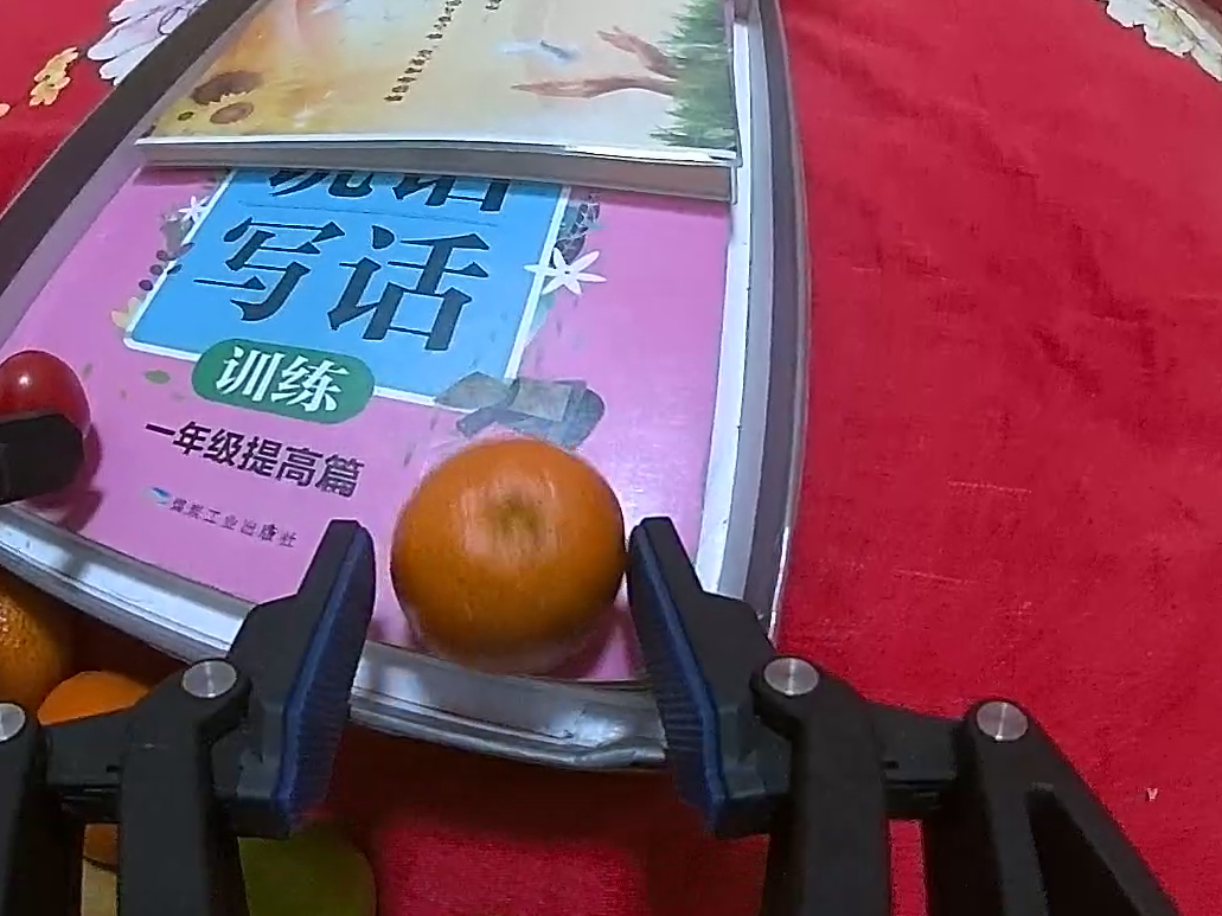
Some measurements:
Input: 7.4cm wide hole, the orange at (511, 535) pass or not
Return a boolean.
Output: True
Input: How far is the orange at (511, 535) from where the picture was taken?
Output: 10.9cm
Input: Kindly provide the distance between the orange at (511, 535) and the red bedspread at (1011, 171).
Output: 20.3cm
